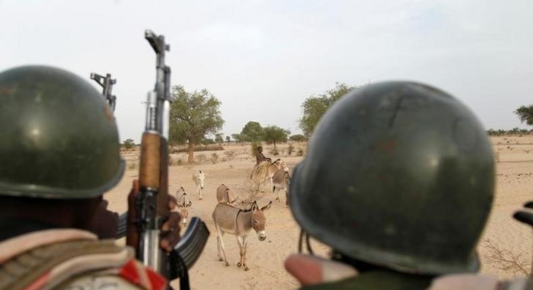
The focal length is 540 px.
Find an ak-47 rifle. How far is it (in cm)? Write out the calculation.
Pixel: (159, 182)
Endpoints: (149, 30), (169, 279)
Size in the image = sqrt((169 - 149)^2 + (279 - 30)^2) = 250 px
Real size: about 48.4 cm
Distance from the camera = focal length * real size / size in the image = 540 * 48.4 / 250 = 104.5 cm
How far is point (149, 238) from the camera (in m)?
1.017
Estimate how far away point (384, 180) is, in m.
0.809
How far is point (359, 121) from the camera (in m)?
0.852
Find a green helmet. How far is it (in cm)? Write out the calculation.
Pixel: (397, 179)
Endpoints: (307, 150), (490, 209)
Size in the image = sqrt((490 - 307)^2 + (209 - 150)^2) = 192 px
Real size: about 28.8 cm
Distance from the camera = focal length * real size / size in the image = 540 * 28.8 / 192 = 81.0 cm
